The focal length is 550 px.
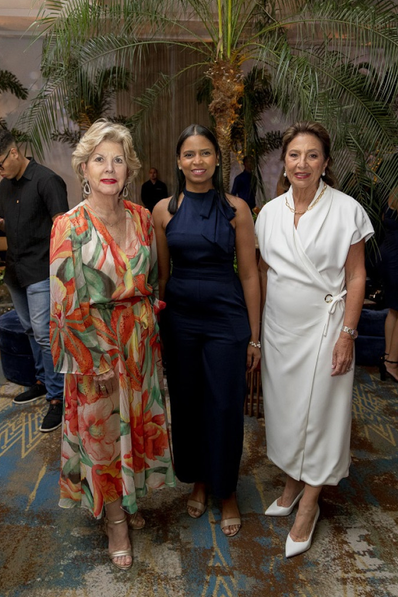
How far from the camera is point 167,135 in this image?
10.9m

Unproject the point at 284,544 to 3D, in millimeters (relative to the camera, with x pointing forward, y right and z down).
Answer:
(2468, 380, 1096)

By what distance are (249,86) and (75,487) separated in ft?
16.6

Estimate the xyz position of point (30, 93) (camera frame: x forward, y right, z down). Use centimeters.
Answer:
(1000, -311, -379)

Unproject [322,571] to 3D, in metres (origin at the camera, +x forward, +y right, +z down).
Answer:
(2.30, 0.51, 1.14)

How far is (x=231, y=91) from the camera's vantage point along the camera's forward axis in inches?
160

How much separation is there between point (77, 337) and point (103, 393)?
0.26 meters

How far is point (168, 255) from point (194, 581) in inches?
53.4

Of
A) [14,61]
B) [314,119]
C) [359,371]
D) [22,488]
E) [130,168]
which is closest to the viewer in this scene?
[130,168]

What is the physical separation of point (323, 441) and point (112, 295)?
1.10 m

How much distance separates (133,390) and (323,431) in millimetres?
831

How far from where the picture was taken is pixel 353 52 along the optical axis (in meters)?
7.58

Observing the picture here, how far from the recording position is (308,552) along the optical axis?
2411 mm

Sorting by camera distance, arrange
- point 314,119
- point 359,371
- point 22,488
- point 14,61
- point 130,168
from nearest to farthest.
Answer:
point 130,168
point 22,488
point 314,119
point 359,371
point 14,61

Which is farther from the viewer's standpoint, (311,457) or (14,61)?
(14,61)

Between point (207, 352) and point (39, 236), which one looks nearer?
point (207, 352)

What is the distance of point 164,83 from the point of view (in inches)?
183

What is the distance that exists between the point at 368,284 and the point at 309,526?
9.95 feet

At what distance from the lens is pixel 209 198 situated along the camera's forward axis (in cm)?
228

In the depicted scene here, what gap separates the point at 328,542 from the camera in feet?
8.15

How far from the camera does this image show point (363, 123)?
3.85 m

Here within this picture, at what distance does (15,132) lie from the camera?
8.29 m

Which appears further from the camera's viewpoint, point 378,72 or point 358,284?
point 378,72
